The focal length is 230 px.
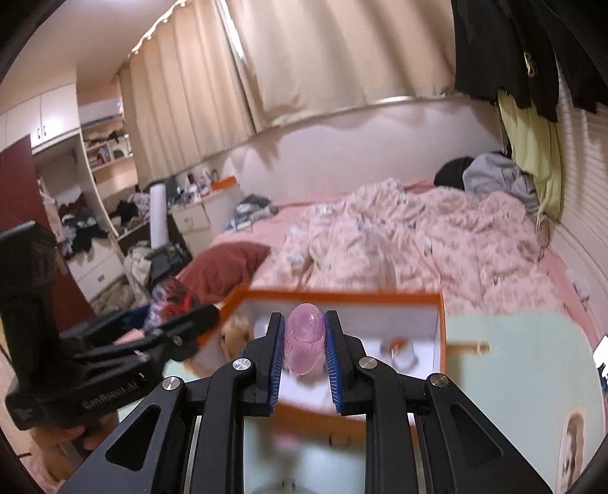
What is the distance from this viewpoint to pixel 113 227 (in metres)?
1.471

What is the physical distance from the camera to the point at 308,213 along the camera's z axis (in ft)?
3.633

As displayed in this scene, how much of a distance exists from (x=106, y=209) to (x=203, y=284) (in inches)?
69.16

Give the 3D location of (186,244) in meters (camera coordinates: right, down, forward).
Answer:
(-0.927, -0.105, 1.691)

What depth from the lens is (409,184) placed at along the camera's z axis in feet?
4.004

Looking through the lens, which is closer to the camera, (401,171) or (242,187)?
(401,171)

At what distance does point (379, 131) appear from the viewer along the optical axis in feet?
3.800

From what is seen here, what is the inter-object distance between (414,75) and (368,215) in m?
0.849

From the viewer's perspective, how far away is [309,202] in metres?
1.556

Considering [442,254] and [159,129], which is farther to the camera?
[159,129]

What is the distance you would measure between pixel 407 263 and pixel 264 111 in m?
1.329

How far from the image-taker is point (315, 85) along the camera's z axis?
109.6 cm

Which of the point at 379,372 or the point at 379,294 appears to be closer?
the point at 379,372

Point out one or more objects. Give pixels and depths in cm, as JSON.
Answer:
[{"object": "tan plush toy", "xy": [233, 333], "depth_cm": 24.4}, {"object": "orange box", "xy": [442, 334], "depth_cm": 15.4}]

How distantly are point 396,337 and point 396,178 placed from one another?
4.180 feet

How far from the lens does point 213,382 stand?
6.6cm

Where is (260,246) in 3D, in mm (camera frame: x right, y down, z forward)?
(-203, -55, 1077)

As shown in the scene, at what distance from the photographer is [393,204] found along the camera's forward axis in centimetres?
94.4
